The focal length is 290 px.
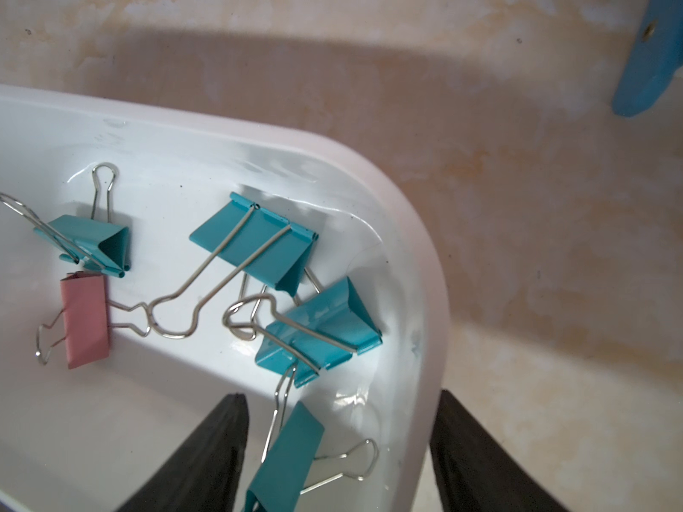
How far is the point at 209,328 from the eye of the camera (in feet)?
0.555

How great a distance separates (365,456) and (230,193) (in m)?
0.152

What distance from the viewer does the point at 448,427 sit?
3.22 inches

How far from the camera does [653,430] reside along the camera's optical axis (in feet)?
0.417

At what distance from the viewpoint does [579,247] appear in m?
0.128

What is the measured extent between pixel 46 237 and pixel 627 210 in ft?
0.993

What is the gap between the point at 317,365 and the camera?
148mm

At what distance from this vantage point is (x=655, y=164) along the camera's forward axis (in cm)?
12.0

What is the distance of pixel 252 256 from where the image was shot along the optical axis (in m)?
0.139

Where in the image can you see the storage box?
(431, 275)

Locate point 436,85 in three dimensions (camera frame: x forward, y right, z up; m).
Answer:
(0.135, 0.044, 0.074)

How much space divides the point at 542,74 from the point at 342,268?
118 millimetres

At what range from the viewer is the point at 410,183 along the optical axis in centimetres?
14.1

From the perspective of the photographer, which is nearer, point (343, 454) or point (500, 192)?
point (500, 192)

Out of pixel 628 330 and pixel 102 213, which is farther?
pixel 102 213

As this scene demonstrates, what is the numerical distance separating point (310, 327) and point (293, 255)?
0.112 ft

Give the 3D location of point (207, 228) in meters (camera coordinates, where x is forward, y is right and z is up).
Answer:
(0.146, -0.070, 0.013)
